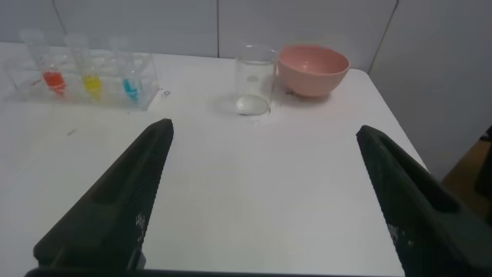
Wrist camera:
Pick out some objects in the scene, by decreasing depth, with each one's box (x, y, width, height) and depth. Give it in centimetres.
pink bowl: [278, 45, 72, 53]; 57.3 cm
clear test tube rack: [3, 47, 156, 63]; 54.2 cm
test tube: [110, 37, 31, 65]; 42.6 cm
clear glass beaker: [234, 45, 44, 70]; 41.8 cm
test tube: [65, 34, 37, 68]; 41.3 cm
test tube: [20, 29, 47, 68]; 41.3 cm

